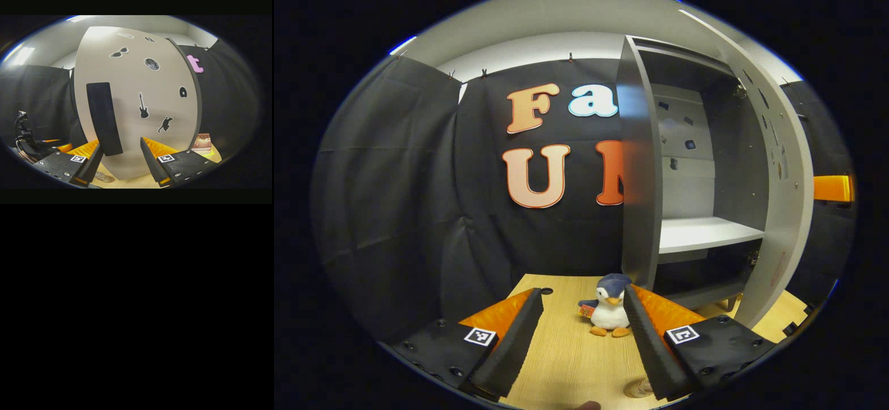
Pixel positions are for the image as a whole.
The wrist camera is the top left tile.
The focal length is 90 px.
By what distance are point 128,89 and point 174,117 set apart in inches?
4.49

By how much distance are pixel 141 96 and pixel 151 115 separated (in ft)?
0.143

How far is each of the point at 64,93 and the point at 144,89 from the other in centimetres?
70.3

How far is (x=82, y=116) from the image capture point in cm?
12.4

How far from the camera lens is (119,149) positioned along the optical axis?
0.118 m

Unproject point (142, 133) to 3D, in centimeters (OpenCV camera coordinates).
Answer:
(1.4, 6.4, 15.0)

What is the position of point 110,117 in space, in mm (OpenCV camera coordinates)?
(-34, 24, 111)

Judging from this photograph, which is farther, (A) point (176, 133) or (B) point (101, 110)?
(A) point (176, 133)

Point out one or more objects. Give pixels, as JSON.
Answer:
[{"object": "tabletop", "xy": [133, 183]}, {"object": "guitar", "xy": [142, 110]}, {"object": "cat", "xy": [165, 124]}]

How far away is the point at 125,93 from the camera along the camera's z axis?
0.143 metres

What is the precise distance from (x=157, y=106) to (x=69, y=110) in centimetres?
69.6

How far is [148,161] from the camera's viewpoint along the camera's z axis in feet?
0.258

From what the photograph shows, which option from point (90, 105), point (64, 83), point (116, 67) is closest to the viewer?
point (90, 105)

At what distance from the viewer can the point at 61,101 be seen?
473 mm

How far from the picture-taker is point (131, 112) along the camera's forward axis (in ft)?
0.476

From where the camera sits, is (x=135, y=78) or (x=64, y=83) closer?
(x=135, y=78)

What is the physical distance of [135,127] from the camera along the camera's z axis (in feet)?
0.480

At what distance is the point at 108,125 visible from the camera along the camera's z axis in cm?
11.0
